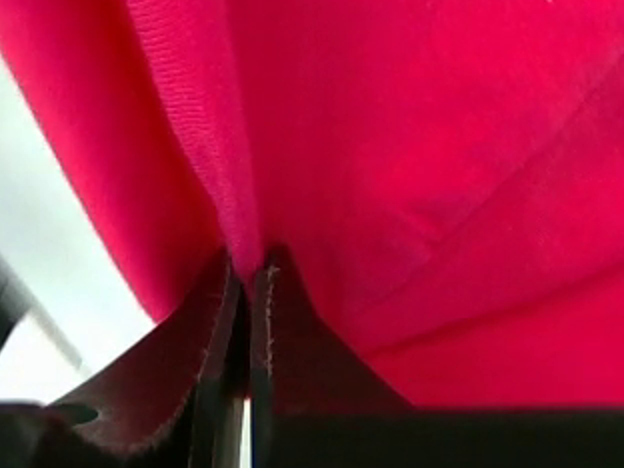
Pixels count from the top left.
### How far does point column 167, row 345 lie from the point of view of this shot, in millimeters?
approximately 98 mm

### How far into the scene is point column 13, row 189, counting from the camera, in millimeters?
approximately 330 mm

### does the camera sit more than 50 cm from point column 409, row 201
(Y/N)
N

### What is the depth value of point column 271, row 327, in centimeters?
approximately 10.3 cm

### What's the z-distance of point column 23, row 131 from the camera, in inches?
approximately 13.1 in

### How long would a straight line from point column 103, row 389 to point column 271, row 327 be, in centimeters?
approximately 2.5 cm

